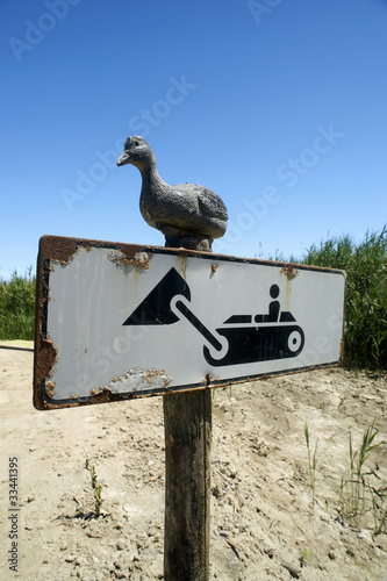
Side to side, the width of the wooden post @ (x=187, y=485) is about 93 mm.
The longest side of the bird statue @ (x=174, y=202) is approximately 320 mm.
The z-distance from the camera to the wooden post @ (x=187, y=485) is 843 mm.
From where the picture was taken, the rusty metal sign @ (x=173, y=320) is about 699 mm away.
